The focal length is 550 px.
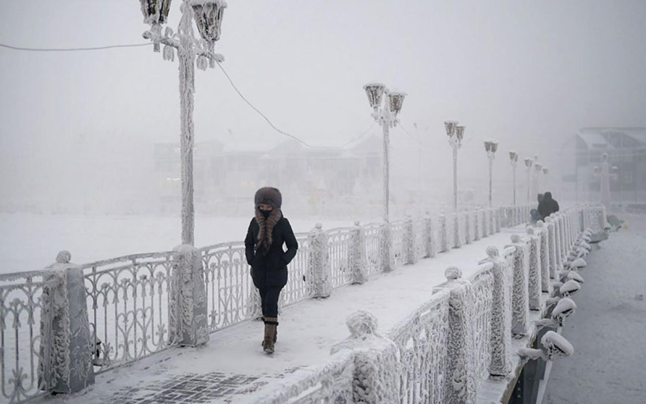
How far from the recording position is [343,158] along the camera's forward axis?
63656 mm

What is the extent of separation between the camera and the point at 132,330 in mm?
12961

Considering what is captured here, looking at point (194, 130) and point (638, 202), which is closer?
point (194, 130)

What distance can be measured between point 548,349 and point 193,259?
16.7 feet

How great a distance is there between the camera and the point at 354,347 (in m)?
2.73

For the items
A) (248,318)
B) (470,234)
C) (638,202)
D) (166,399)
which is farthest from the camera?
(638,202)

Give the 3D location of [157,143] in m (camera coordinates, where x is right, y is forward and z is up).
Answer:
(-20.87, 69.56, 7.36)

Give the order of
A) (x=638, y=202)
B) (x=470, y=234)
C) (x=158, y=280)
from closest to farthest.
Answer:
1. (x=158, y=280)
2. (x=470, y=234)
3. (x=638, y=202)

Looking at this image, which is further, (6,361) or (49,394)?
(6,361)

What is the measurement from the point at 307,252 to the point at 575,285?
626 cm

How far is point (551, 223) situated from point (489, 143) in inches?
742

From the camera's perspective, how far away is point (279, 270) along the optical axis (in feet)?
23.2

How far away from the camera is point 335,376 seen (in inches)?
99.9

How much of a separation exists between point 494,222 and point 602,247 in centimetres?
1276

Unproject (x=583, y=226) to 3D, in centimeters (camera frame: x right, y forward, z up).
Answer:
(1446, 3061, -139)

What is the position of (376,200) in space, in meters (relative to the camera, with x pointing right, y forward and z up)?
(5.50, 56.34, 0.18)

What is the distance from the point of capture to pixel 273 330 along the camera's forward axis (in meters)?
6.97

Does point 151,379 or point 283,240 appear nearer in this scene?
point 151,379

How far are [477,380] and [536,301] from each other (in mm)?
4859

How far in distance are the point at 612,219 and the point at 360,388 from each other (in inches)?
1990

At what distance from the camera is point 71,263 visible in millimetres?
5824

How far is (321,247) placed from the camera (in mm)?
10875

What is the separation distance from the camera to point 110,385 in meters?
5.75
